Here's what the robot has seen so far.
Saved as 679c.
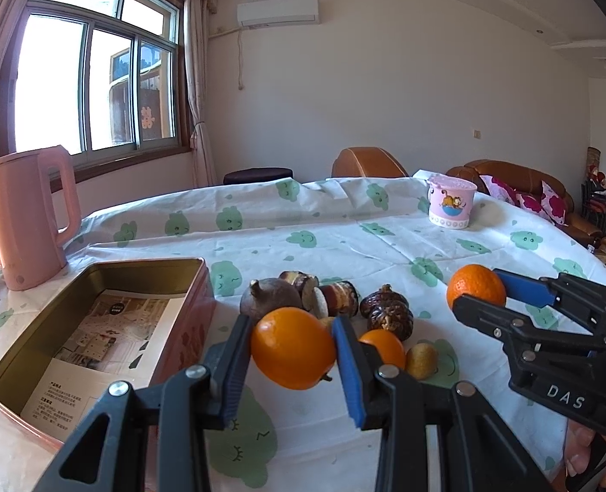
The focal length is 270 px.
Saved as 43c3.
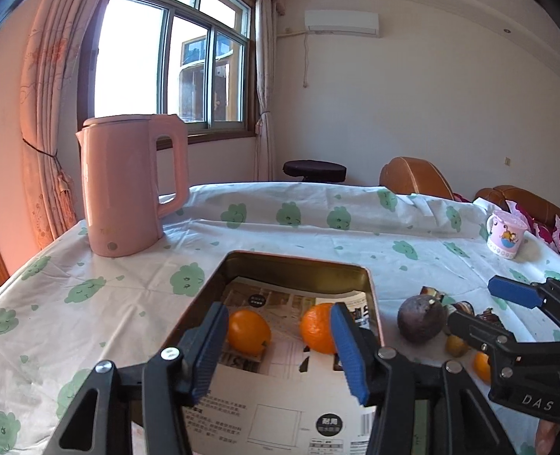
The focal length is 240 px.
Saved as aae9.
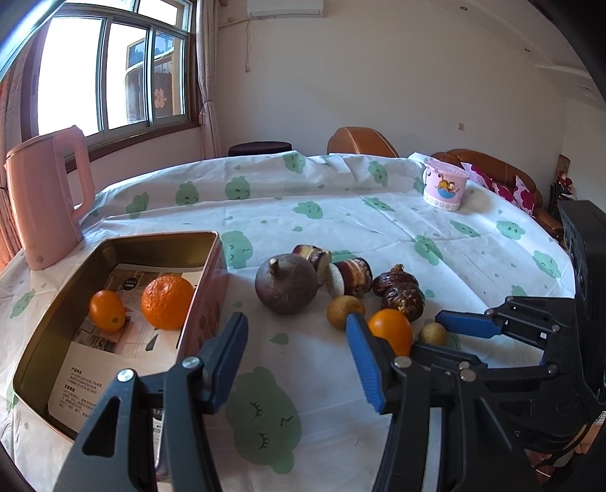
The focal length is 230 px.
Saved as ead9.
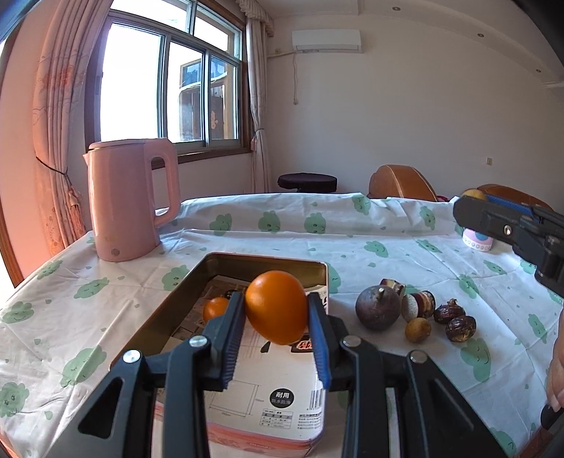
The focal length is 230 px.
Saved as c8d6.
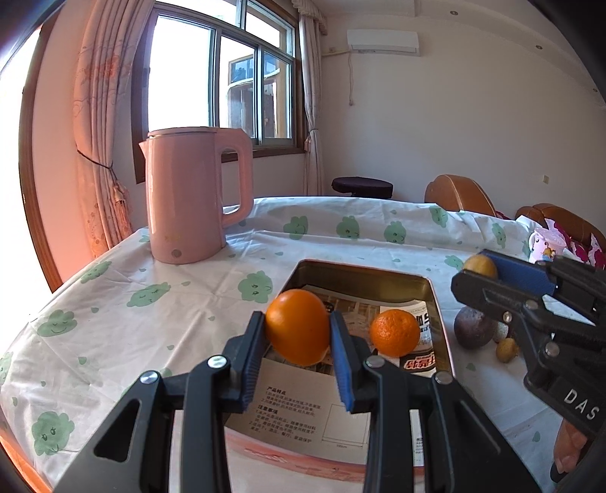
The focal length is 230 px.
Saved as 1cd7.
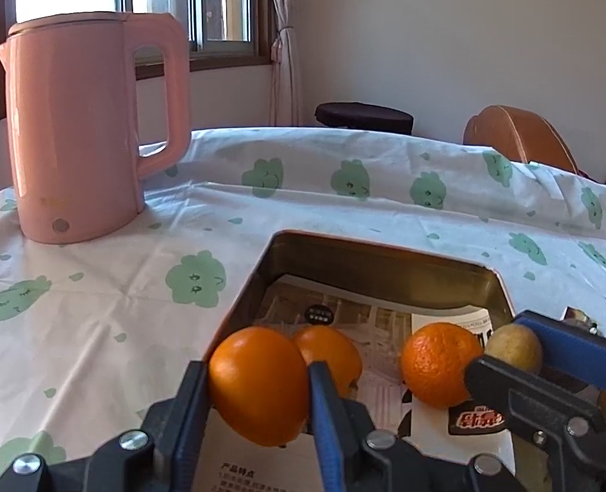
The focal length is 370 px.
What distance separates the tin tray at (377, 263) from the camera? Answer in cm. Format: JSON {"value_cm": 23.0}
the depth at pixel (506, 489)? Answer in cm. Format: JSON {"value_cm": 5.6}
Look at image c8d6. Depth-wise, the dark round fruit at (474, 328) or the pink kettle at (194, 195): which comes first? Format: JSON {"value": "dark round fruit"}
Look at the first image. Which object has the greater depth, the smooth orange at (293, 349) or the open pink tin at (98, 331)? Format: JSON {"value": "open pink tin"}
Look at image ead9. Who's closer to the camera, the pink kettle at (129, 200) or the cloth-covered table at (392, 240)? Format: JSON {"value": "pink kettle"}
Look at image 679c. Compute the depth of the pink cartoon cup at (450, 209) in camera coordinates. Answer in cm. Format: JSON {"value_cm": 42.5}
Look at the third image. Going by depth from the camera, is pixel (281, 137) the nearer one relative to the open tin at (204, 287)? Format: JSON {"value": false}
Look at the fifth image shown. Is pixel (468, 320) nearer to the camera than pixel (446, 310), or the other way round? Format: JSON {"value": "pixel (468, 320)"}
